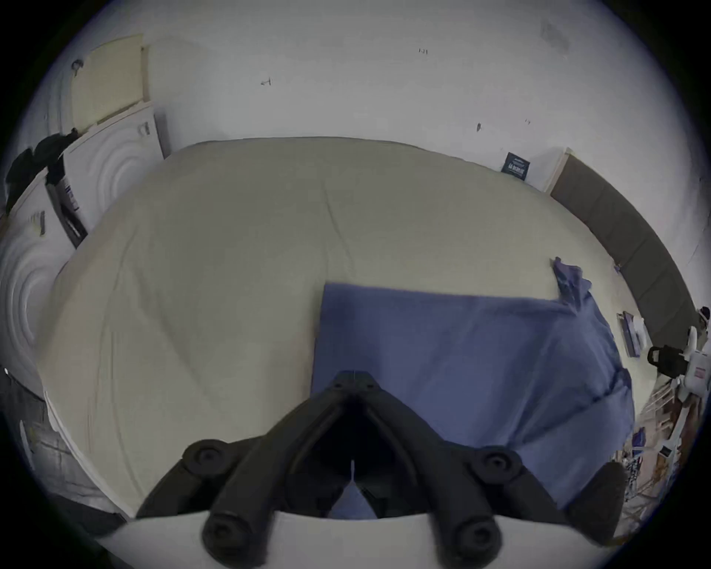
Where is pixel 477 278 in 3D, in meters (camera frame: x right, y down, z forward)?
(0.178, -0.010, 0.276)

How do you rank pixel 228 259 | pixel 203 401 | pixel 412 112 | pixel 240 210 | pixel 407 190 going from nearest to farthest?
pixel 203 401 < pixel 228 259 < pixel 240 210 < pixel 407 190 < pixel 412 112

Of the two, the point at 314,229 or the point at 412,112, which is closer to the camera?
the point at 314,229

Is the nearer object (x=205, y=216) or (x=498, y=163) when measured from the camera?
(x=205, y=216)

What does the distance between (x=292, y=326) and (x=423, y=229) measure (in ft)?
0.84

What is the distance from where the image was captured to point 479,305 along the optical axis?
0.767 feet

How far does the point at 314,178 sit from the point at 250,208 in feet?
0.54

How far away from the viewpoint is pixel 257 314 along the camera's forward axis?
0.687 ft

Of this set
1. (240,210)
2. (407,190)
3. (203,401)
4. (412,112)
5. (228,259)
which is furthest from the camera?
(412,112)

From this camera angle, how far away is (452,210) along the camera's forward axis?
395 millimetres

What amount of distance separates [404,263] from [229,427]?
27.5 cm

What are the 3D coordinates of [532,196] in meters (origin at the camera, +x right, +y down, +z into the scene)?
(0.739, -0.372, 0.624)

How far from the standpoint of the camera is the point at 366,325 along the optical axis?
0.698 ft

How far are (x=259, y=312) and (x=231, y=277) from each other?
0.227ft

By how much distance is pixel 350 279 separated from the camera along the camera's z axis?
24.8 cm

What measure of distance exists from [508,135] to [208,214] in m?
1.23

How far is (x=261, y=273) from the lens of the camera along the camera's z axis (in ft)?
0.80

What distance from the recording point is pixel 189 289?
0.709 ft

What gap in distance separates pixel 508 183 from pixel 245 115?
1.18 meters

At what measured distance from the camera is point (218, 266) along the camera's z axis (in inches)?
9.54

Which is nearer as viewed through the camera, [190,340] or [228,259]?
[190,340]

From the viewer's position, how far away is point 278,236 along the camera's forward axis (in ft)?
0.93

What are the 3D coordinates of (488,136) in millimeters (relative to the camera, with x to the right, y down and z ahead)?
(631, -710, 699)
